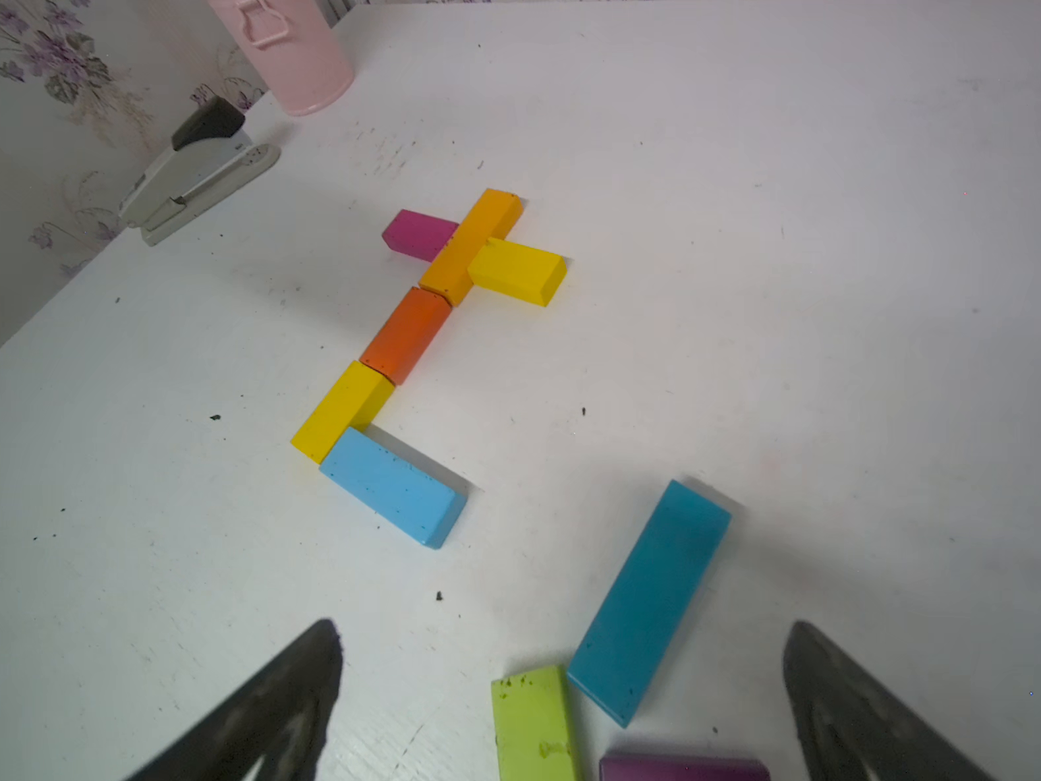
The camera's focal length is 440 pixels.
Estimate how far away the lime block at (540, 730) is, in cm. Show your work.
Physical size ≈ 3.1 cm
Opposite edges: (495, 735), (572, 727)
Size in pixels = sqrt((572 - 495)^2 + (735 - 727)^2) = 77 px
Distance from the camera = focal length * physical size / size in pixels = 440 * 3.1 / 77 = 17.7 cm
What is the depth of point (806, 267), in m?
0.256
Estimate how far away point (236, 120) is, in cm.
43.0
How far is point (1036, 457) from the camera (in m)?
0.188
